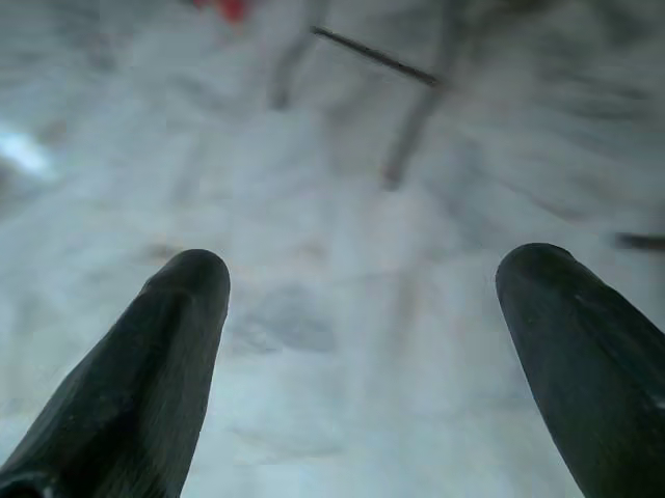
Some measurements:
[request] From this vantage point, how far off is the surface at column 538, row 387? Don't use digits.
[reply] Eight centimetres
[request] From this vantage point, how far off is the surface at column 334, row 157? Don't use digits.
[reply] One hundred five centimetres
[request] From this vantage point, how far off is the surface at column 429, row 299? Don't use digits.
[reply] Eighty-one centimetres
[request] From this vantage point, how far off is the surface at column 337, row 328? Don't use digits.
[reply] Eighty-five centimetres
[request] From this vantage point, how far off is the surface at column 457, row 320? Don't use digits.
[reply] Seventy-nine centimetres
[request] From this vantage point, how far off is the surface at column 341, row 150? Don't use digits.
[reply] One hundred five centimetres
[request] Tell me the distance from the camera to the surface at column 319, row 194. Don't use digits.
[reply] One hundred one centimetres
